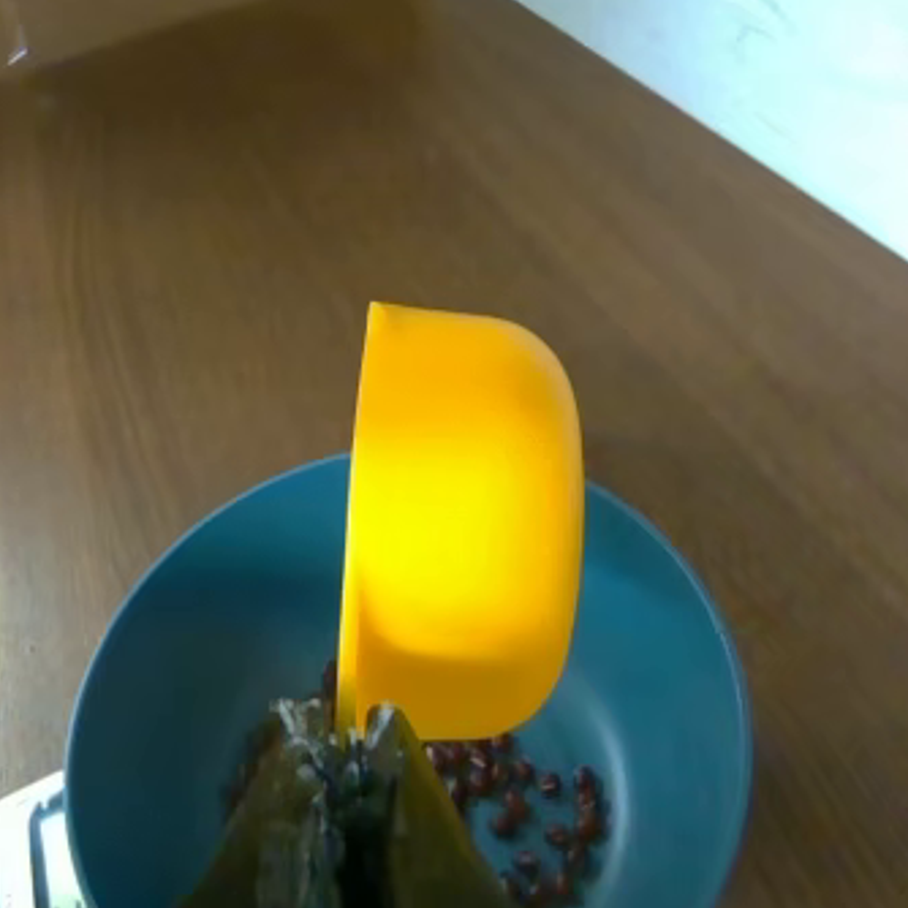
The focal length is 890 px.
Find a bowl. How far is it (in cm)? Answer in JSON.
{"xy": [218, 642], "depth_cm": 27.9}
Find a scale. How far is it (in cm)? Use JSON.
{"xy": [25, 874], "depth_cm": 29.1}
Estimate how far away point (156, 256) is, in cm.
57.2
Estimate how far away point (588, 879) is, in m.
0.239
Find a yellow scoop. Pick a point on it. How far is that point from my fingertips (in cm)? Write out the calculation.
Where the fingertips would meet: at (357, 750), depth ≈ 9.5 cm
Yellow scoop: at (466, 468), depth ≈ 11.2 cm
Ahead = object depth − fingertip depth = 11.2 − 9.5 = 1.7 cm
Right of the fingertips ≈ 1.4 cm
Down from the fingertips ≈ -2.9 cm
Total distance = √(ahead² + right² + down²) = √(1.7² + 1.4² + (-2.9)²) = 3.6 cm
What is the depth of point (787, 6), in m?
0.476
